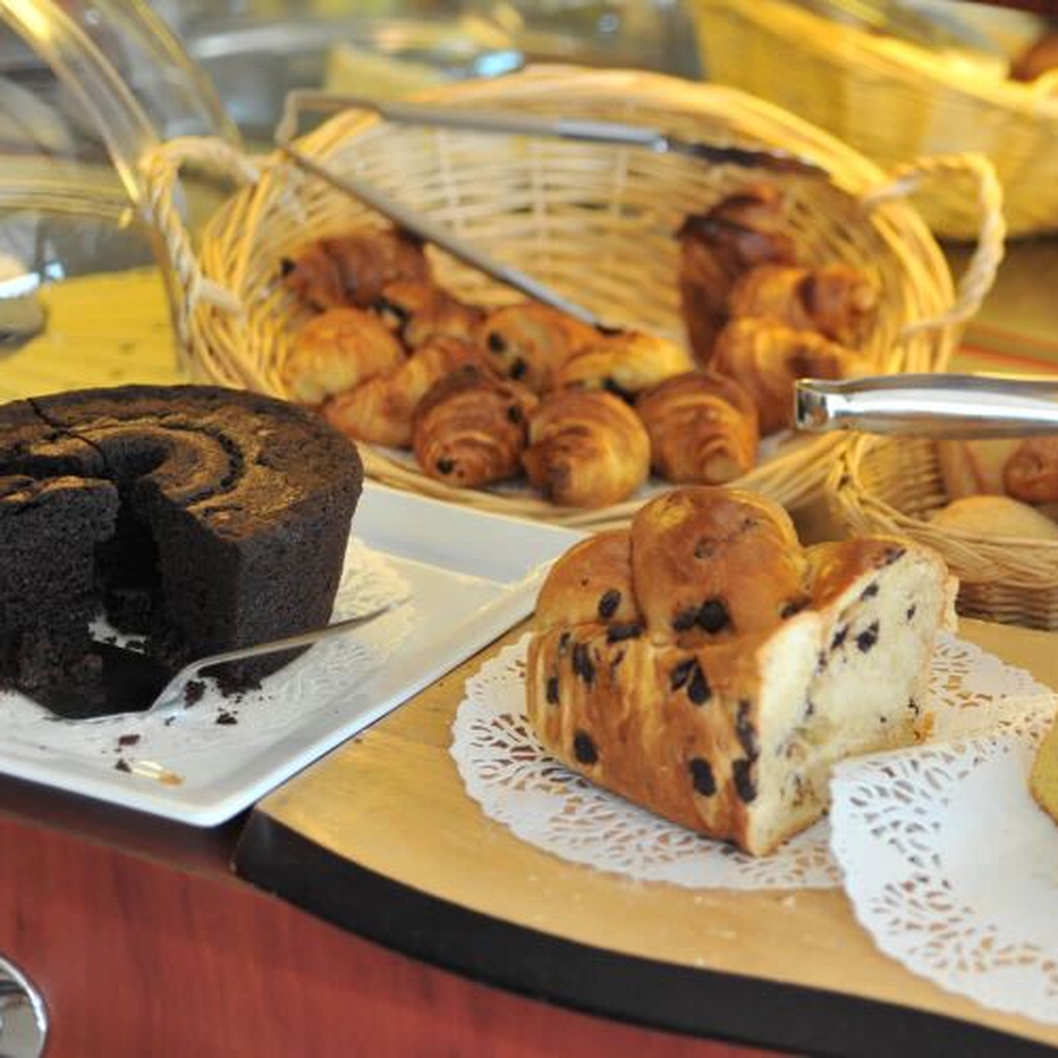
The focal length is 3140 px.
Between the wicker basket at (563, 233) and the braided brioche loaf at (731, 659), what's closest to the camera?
The braided brioche loaf
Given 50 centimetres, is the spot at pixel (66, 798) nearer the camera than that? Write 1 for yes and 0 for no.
0
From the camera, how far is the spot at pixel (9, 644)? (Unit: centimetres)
112.4 centimetres
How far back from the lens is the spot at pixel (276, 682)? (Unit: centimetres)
113.6 centimetres
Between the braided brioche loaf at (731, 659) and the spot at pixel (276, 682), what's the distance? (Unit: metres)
0.201 metres
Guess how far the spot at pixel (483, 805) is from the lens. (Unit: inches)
42.0 inches
